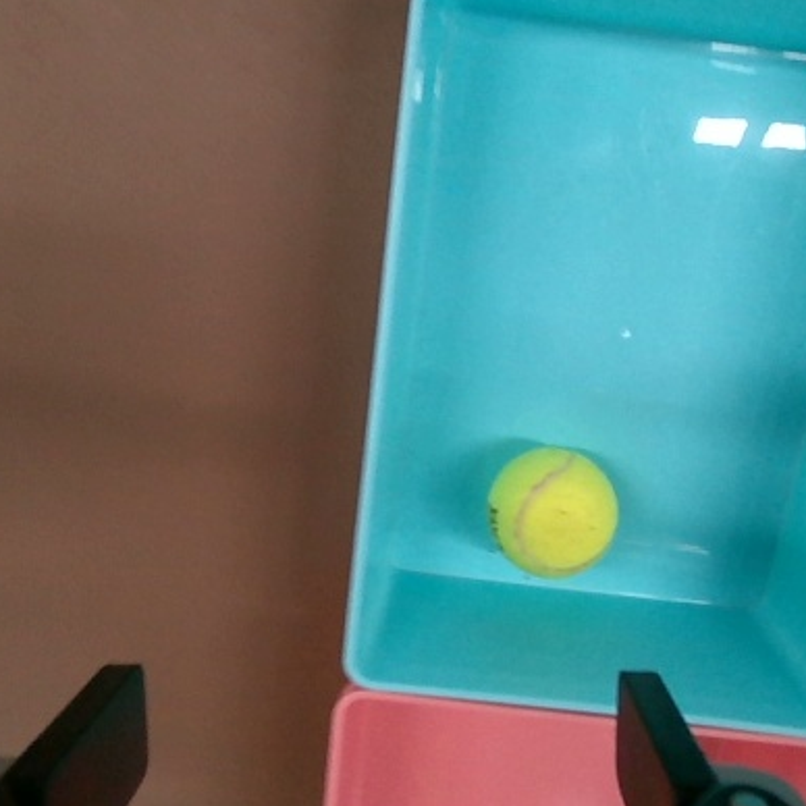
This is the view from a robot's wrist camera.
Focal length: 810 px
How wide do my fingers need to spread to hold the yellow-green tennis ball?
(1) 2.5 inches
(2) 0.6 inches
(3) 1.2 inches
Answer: (1)
